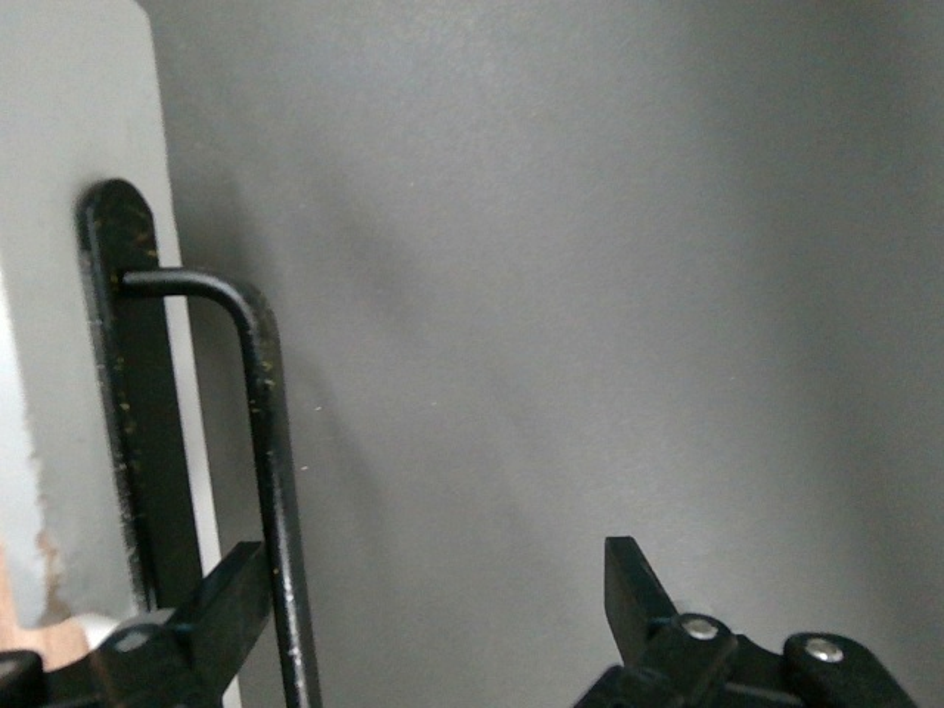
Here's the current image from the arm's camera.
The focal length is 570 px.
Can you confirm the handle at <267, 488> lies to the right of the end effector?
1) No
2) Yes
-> 1)
